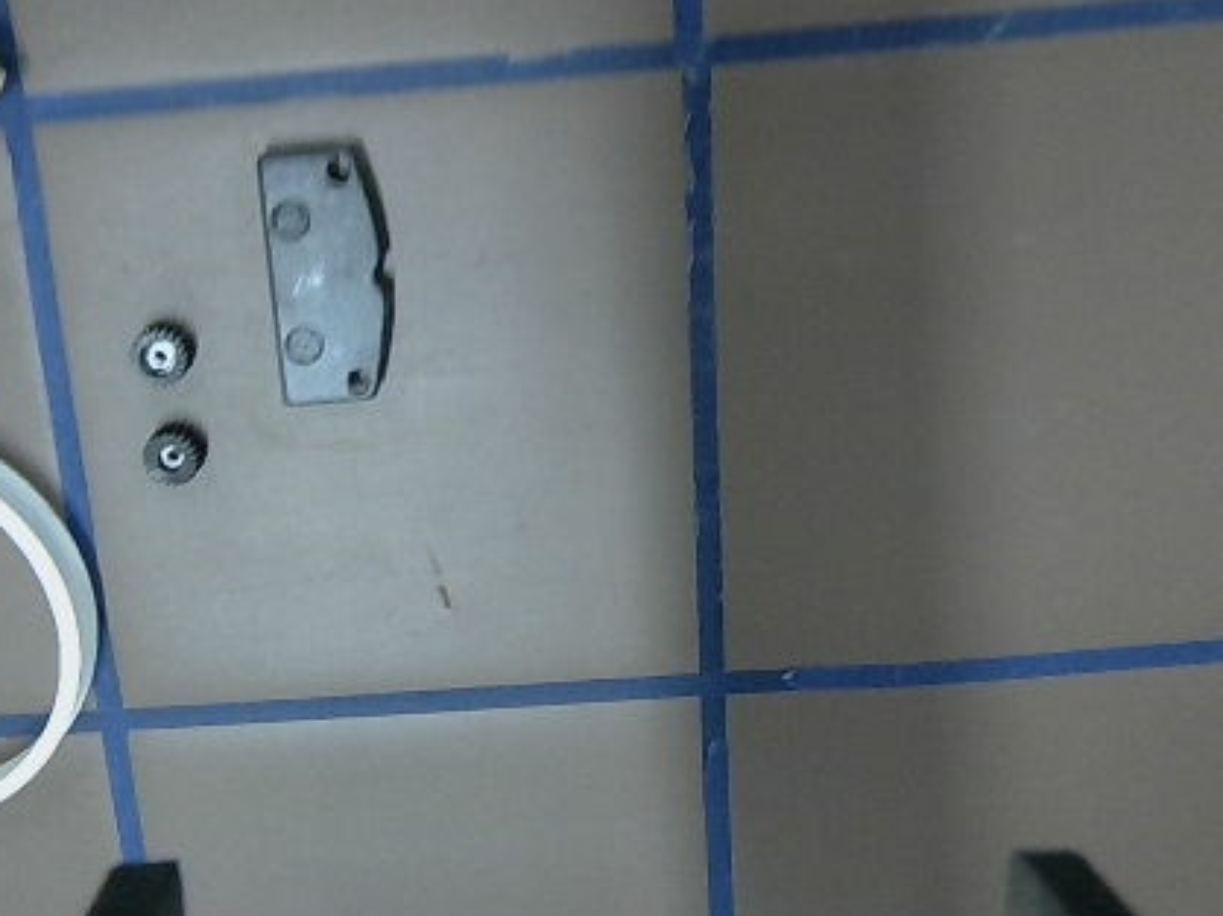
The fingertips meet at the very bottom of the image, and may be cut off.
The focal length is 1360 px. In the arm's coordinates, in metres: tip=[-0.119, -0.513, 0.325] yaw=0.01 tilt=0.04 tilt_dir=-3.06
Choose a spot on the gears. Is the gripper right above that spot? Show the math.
Gears: pixel (162, 352)
Going straight down, the gripper lands at: (560, 453)
Offset right in the picture ≈ -0.141 m
Offset up in the picture ≈ 0.039 m
Picture right, in the arm's axes = (cos(yaw), sin(yaw)) = (cos(0.01), sin(0.01)) = (1.000, 0.010)
Picture up, in the arm's axes = (-sin(yaw), cos(yaw)) = (-0.010, 1.000)
Move = offset right × picture right + offset up × picture up = -0.141 × (1.000, 0.010) + 0.039 × (-0.010, 1.000) = (-0.141, 0.038) m
Goal = tip + move = (-0.119, -0.513) + (-0.141, 0.038) = (-0.260, -0.475) m
Length of the move = √((-0.141)² + 0.038²) = 0.146 m
Lined up (within 0.02 m)? 0.146 ≥ 0.02, so no
